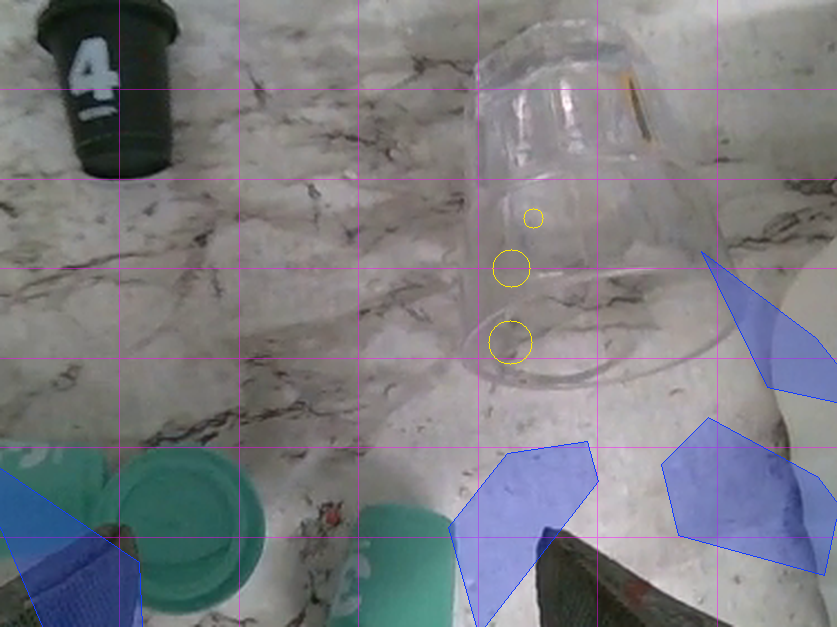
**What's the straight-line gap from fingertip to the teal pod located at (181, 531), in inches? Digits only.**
2

